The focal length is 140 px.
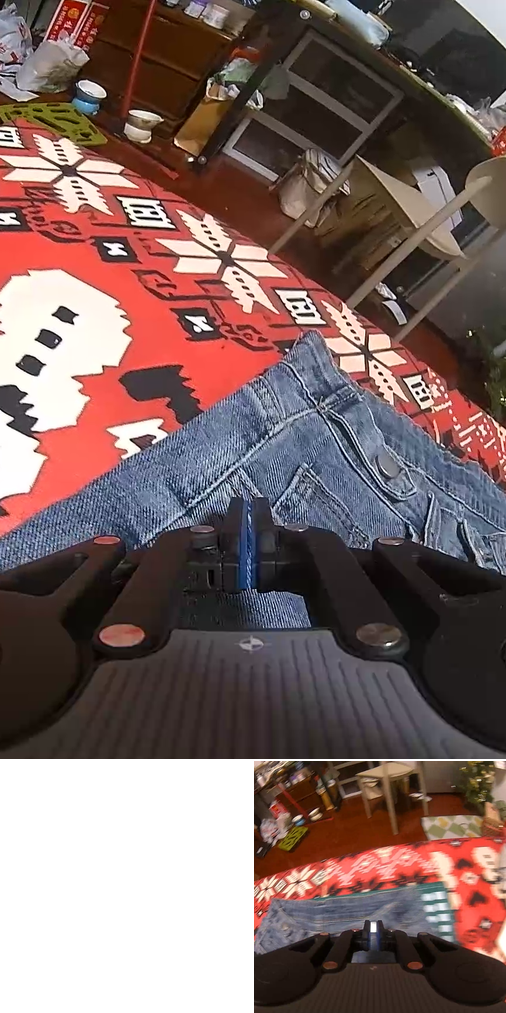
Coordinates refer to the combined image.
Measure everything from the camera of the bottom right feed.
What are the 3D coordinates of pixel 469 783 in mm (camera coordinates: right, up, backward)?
(812, 921, -842)

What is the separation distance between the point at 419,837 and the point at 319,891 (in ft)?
2.877

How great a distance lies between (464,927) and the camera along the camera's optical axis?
188 millimetres

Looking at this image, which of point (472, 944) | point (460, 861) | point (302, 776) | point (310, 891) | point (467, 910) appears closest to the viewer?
point (472, 944)

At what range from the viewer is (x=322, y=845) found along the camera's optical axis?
112.7 centimetres

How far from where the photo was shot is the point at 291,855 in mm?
1175

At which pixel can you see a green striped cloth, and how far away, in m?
[437, 910], 0.209 m

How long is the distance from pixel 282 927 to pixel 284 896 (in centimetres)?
8.5

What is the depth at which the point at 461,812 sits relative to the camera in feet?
3.295

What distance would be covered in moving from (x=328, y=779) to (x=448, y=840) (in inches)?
58.94

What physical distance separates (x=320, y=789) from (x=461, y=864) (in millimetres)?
1553

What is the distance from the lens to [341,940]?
0.077 meters

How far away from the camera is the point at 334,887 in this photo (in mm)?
270

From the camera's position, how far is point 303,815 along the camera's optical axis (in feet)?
4.474

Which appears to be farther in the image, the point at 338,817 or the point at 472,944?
the point at 338,817

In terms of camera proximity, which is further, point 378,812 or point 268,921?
point 378,812

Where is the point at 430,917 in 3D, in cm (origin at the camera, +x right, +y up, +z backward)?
(7.5, -4.4, -20.0)

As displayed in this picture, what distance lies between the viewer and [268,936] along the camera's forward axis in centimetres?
22.8
